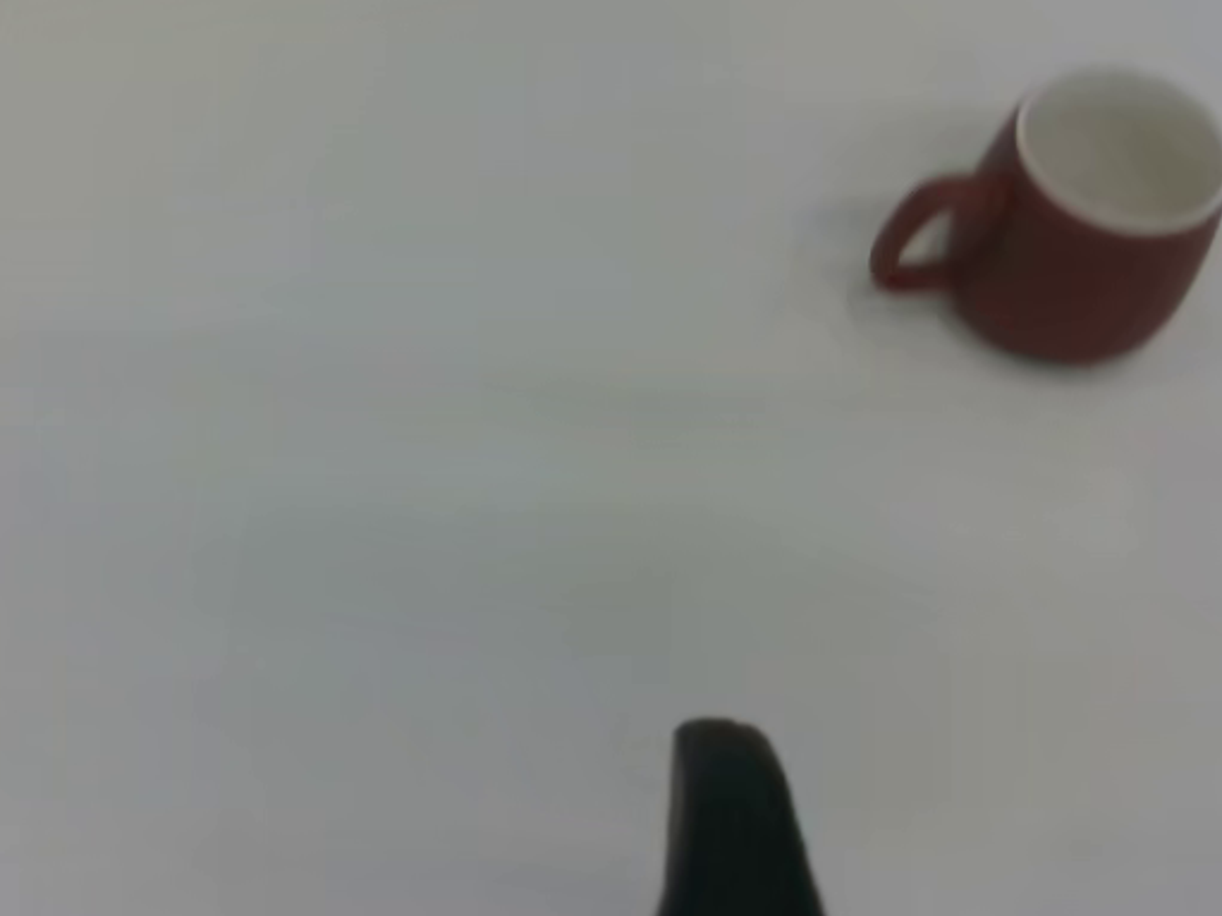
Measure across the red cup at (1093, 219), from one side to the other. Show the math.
Actual size: about 8.5 cm
Edges: (981, 163), (1197, 271)
Apparent size = sqrt((1197 - 981)^2 + (271 - 163)^2) = 241 px
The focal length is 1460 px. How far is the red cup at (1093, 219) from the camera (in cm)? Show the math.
Distance from the camera = focal length * actual size / apparent size = 1460 * 8.5 / 241 = 51.5 cm
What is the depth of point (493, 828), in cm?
50.6
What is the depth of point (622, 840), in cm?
10.3
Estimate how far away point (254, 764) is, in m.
0.519
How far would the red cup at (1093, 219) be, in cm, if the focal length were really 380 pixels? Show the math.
Distance from the camera = focal length * actual size / apparent size = 380 * 8.5 / 241 = 13.4 cm
